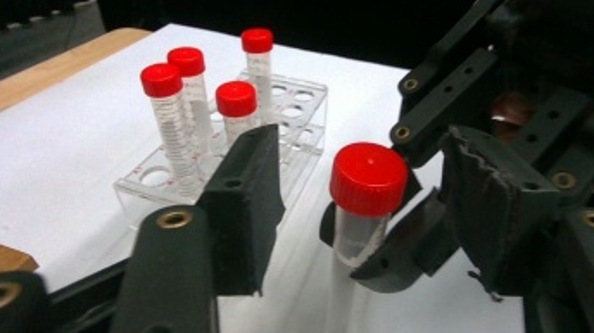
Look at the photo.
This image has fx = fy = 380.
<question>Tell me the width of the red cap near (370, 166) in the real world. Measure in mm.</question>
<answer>To grasp the red cap near (370, 166), the gripper must open about 19mm.</answer>
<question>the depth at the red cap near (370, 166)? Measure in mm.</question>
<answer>The red cap near (370, 166) appears at a camera distance of 103mm.</answer>
